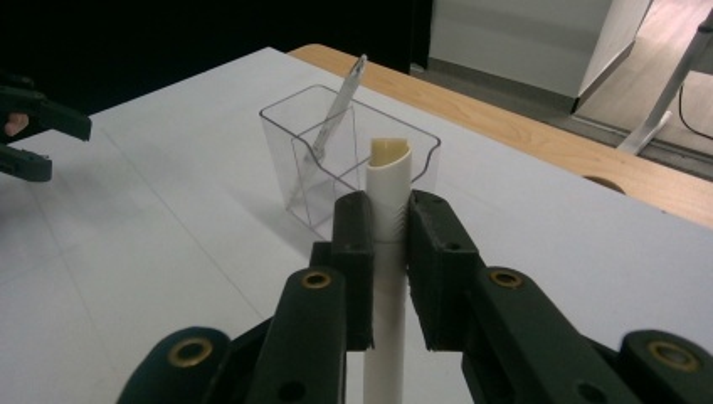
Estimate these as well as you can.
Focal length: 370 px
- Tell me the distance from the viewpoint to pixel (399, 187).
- About 9.4 centimeters.
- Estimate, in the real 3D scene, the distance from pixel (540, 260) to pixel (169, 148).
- About 40.3 centimeters.
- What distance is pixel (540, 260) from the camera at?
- About 28.1 centimeters.
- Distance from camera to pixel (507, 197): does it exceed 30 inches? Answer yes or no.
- No.
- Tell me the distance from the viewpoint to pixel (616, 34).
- About 149.7 centimeters.
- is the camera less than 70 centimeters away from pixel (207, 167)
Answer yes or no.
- Yes.
